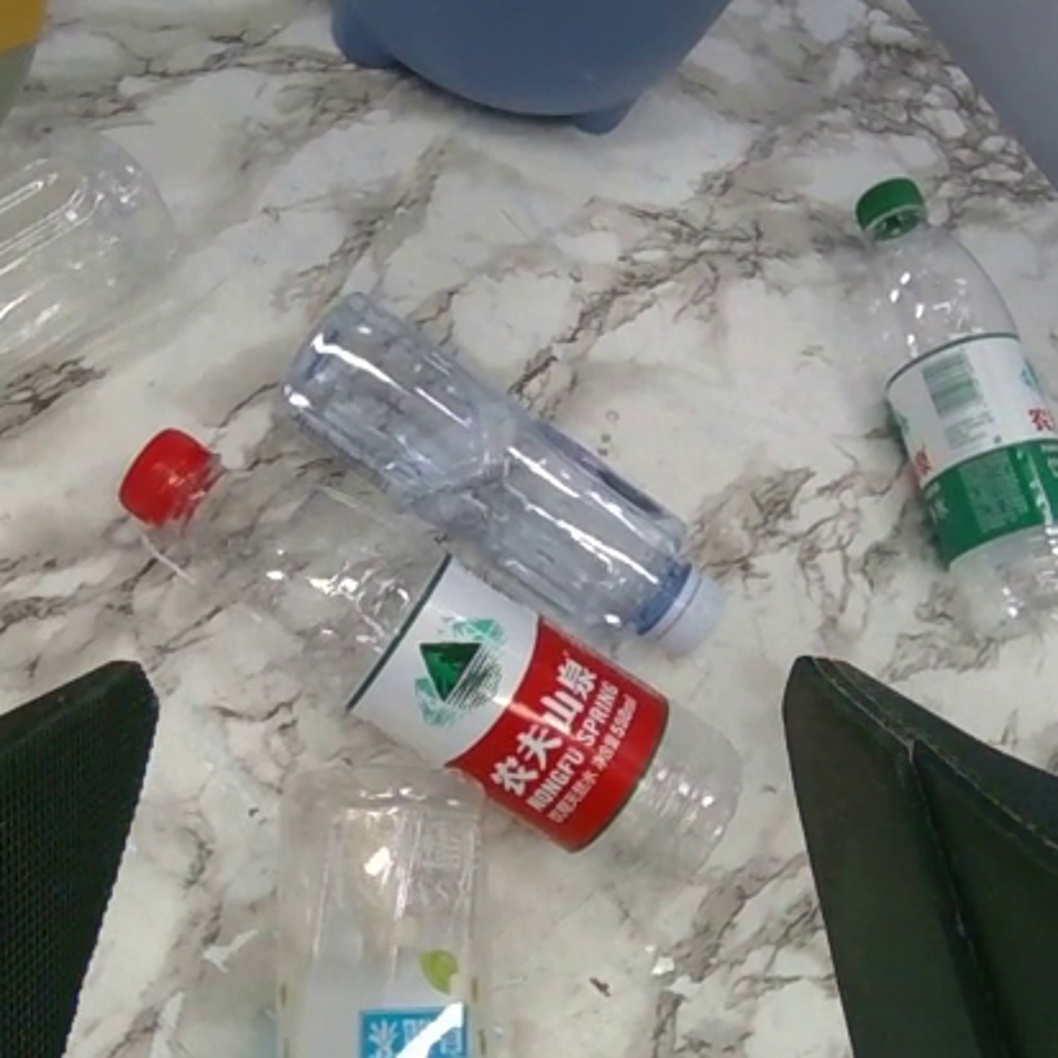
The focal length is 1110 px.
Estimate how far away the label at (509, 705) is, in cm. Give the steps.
Real span ≈ 8.9 cm
Endpoints: (399, 635), (635, 785)
Apparent span = sqrt((635 - 399)^2 + (785 - 635)^2) = 280 px
Depth = focal length * real span / apparent span = 1110 * 8.9 / 280 = 35.3 cm
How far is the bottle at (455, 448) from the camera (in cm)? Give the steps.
Real span ≈ 17.9 cm
Endpoints: (309, 341), (708, 633)
Apparent span = sqrt((708 - 309)^2 + (633 - 341)^2) = 494 px
Depth = focal length * real span / apparent span = 1110 * 17.9 / 494 = 40.2 cm
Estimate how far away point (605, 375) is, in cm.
49.2
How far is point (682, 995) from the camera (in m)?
0.398
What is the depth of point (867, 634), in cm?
48.9
